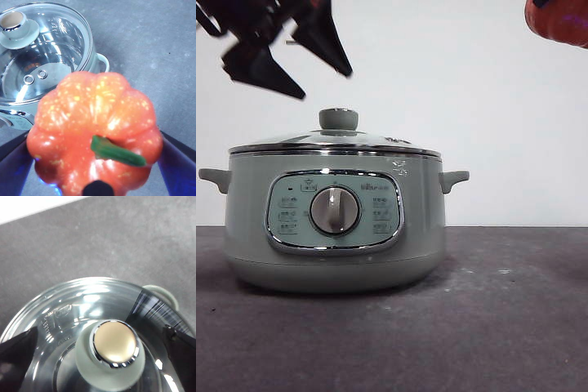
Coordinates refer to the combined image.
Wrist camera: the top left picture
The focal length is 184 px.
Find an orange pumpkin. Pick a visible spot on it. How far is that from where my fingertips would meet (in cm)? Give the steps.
Where the fingertips would meet: at (95, 133), depth ≈ 13.4 cm
Orange pumpkin: at (96, 110), depth ≈ 9.5 cm
Forward = object depth - fingertip depth = 9.5 - 13.4 = -3.9 cm
Right of the fingertips ≈ 0.1 cm
Down from the fingertips ≈ -1.9 cm
Straight-line distance = sqrt(forward^2 + right^2 + down^2) = sqrt((-3.9)^2 + 0.1^2 + (-1.9)^2) = 4.3 cm
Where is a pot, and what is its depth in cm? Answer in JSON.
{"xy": [6, 116], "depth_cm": 31.2}
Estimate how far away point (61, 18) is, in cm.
37.9
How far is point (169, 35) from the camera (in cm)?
49.6
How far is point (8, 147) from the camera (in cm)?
9.9
